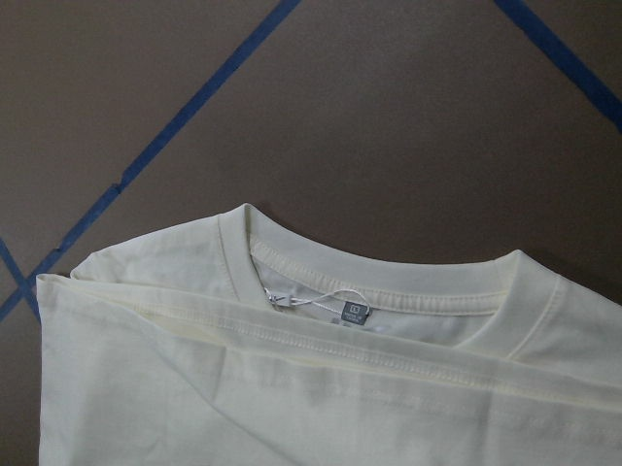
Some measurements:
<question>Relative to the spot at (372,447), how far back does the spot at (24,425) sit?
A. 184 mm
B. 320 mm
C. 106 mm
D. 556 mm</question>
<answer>C</answer>
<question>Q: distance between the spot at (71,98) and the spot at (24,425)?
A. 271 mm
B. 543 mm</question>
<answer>A</answer>
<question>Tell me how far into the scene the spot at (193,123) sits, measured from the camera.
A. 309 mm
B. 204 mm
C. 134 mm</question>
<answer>A</answer>
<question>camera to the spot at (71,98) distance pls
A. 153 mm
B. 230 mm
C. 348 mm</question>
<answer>C</answer>
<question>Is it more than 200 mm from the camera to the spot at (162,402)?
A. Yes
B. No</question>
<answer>A</answer>
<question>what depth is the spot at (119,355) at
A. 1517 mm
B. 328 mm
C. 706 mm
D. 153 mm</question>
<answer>B</answer>
